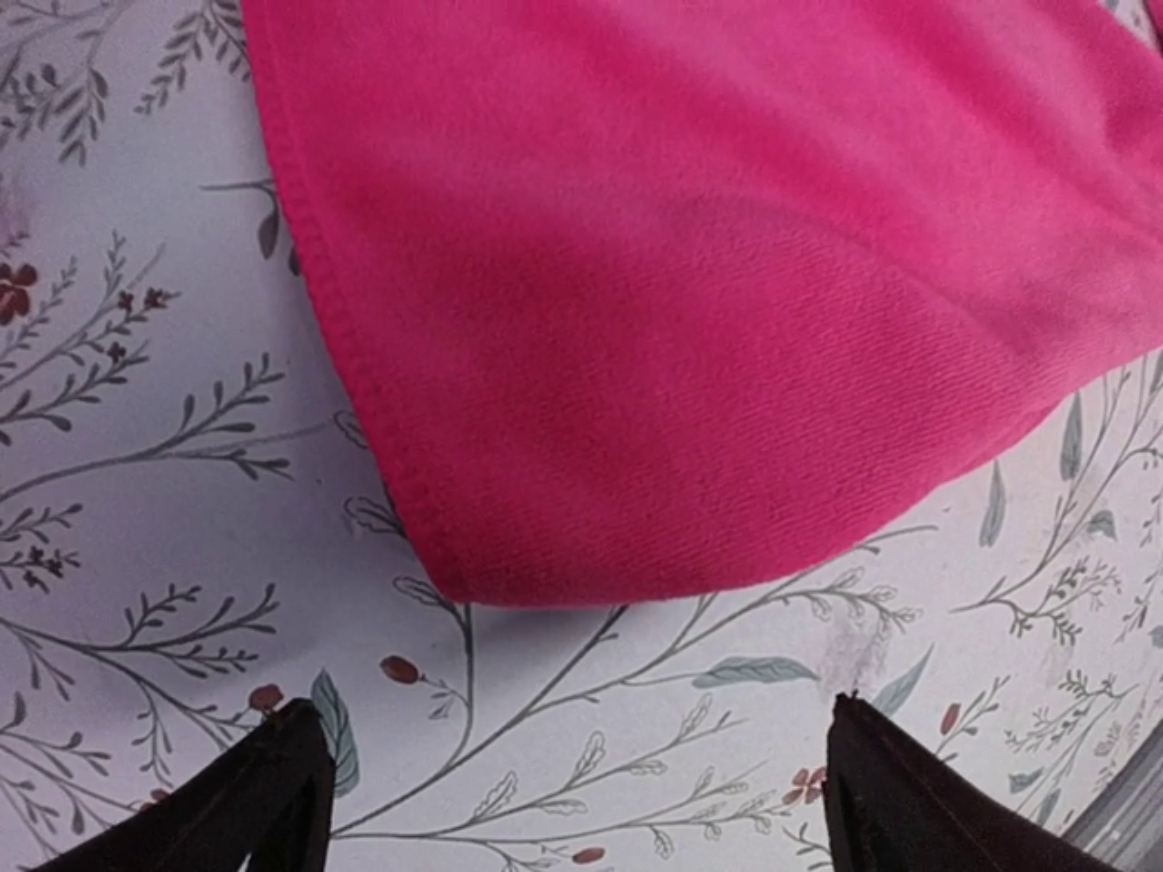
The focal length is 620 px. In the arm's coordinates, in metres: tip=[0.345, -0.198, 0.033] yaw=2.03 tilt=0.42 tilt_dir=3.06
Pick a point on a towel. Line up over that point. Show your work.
Towel: at (684, 282)
Spot straight below the gripper: (545, 662)
Gap right in the image: about 0.024 m
Gap up in the image: about 0.075 m
Image right, in the arm's axes = (cos(yaw), sin(yaw)) = (cos(2.03), sin(2.03)) = (-0.443, 0.896)
Image up, in the arm's axes = (-sin(yaw), cos(yaw)) = (-0.896, -0.443)
Move = gap right * image right + gap up * image up = 0.024 * (-0.443, 0.896) + 0.075 * (-0.896, -0.443) = (-0.078, -0.012) m
Goal = tip + move = (0.345, -0.198) + (-0.078, -0.012) = (0.267, -0.210) m
Distance to move = sqrt((-0.078)^2 + (-0.012)^2) = 0.079 m
Already lined up (within 0.02 m)? 0.079 >= 0.02, so no
